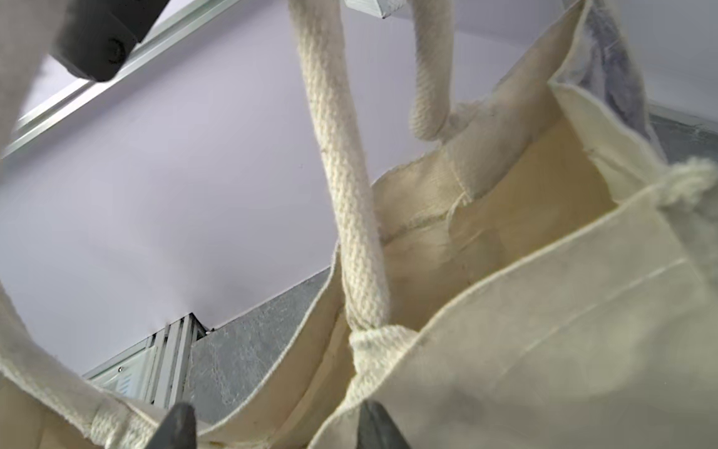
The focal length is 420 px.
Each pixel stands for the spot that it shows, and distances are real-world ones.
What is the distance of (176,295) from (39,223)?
24.2 centimetres

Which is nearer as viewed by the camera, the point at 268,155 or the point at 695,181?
the point at 695,181

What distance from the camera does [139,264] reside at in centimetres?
64.2

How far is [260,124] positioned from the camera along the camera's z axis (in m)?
0.588

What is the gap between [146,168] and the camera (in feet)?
1.880

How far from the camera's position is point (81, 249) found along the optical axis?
60.5cm

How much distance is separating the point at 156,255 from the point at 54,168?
0.198 m

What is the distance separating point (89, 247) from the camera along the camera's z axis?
607mm

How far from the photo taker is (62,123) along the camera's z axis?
0.514 m

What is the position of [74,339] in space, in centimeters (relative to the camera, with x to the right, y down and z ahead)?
(-50.1, 19.3, 67.7)

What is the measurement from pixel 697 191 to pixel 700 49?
563 millimetres

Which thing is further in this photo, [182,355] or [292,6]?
[182,355]

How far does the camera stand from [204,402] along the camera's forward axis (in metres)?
0.549

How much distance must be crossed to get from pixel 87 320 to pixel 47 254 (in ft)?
0.440

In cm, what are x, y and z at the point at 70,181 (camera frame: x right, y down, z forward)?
(-42.9, -5.9, 55.3)

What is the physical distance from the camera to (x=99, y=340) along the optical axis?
2.265 ft

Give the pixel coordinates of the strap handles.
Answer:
[323,103]

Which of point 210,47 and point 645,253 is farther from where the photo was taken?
point 210,47
